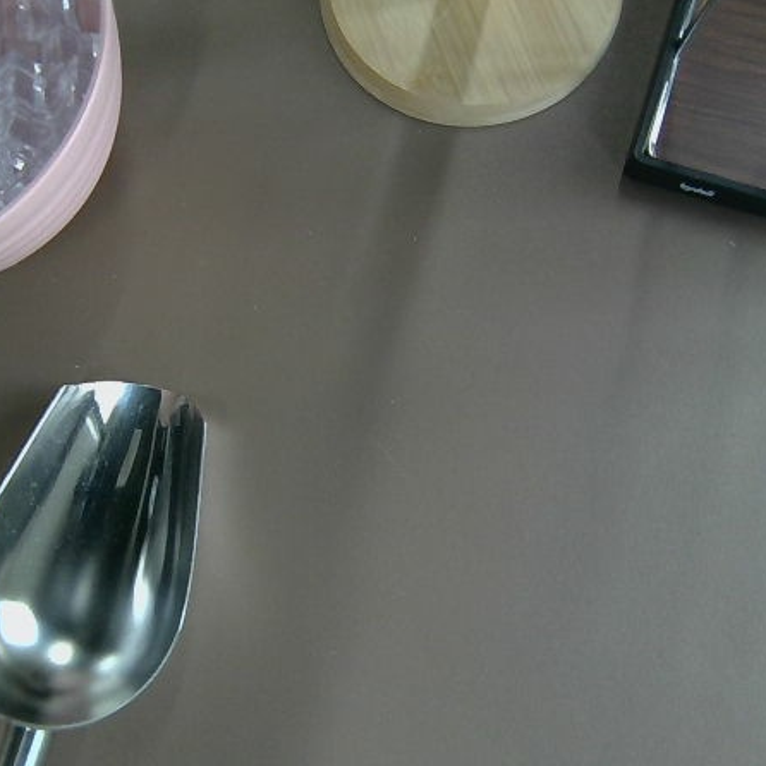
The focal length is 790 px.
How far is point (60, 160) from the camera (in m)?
0.297
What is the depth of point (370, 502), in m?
0.360
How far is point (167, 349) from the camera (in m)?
0.378
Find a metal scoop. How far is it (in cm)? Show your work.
Pixel: (67, 588)
Edges: (7, 720), (169, 394)
Span in the image = √((169 - 7)² + (720 - 394)²) = 364 px
Actual span ≈ 14.7 cm
Distance from the camera = focal length · actual span / span in the image = 790 · 14.7 / 364 = 31.9 cm
